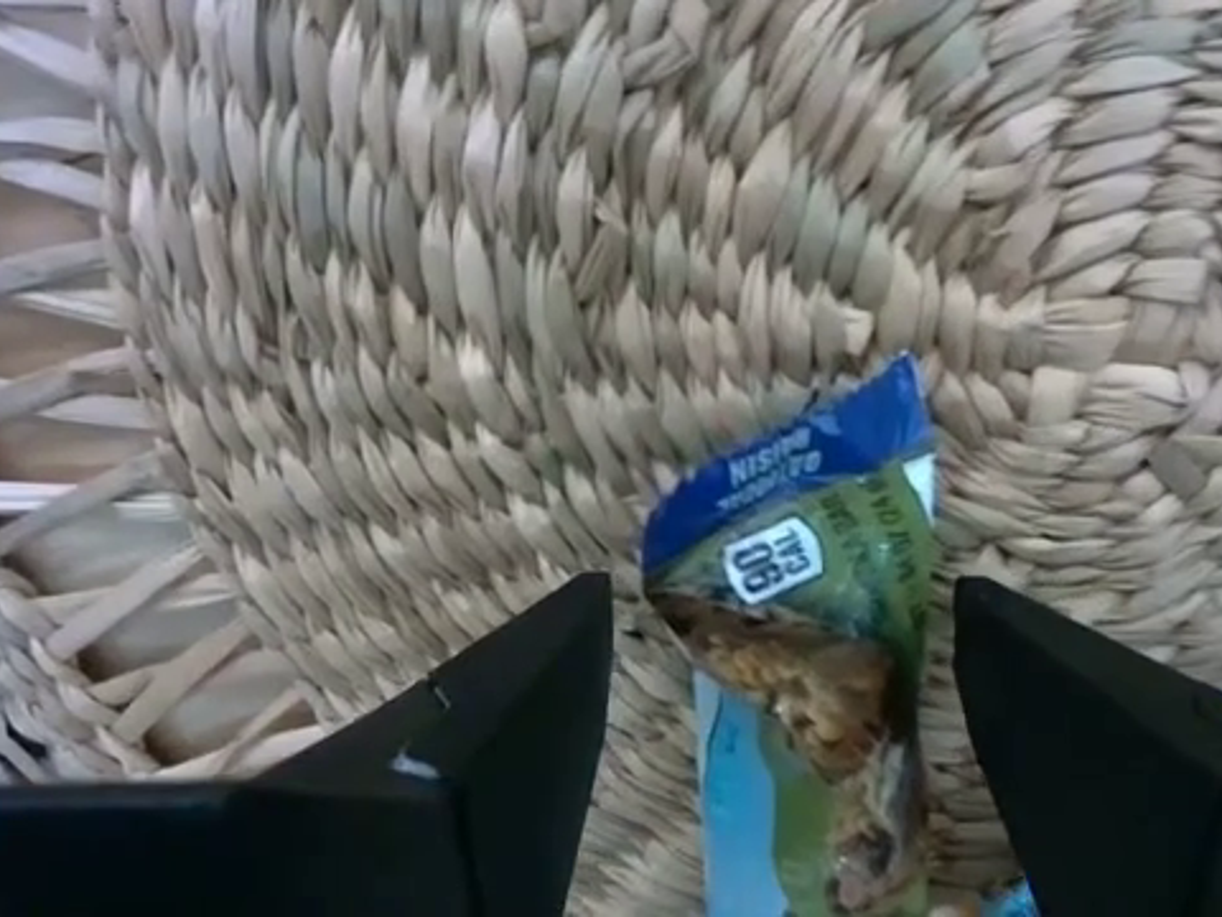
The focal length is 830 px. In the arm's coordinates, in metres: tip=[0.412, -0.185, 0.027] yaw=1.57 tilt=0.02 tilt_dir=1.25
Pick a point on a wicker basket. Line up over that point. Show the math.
Wicker basket: pixel (80, 648)
Spot straight below the gripper: (783, 609)
Offset right in the image ≈ -0.107 m
Offset up in the image ≈ -0.015 m
Image right, in the arm's axes = (cos(yaw), sin(yaw)) = (cos(1.57), sin(1.57)) = (0.001, 1.000)
Image up, in the arm's axes = (-sin(yaw), cos(yaw)) = (-1.000, 0.001)
Move = offset right × image right + offset up × image up = -0.107 × (0.001, 1.000) + (-0.015) × (-1.000, 0.001) = (0.015, -0.107) m
Target = tip + move = (0.412, -0.185) + (0.015, -0.107) = (0.427, -0.292) m
Distance to move = √(0.015² + (-0.107)²) = 0.108 m
Already lined up (within 0.02 m)? 0.108 ≥ 0.02, so no
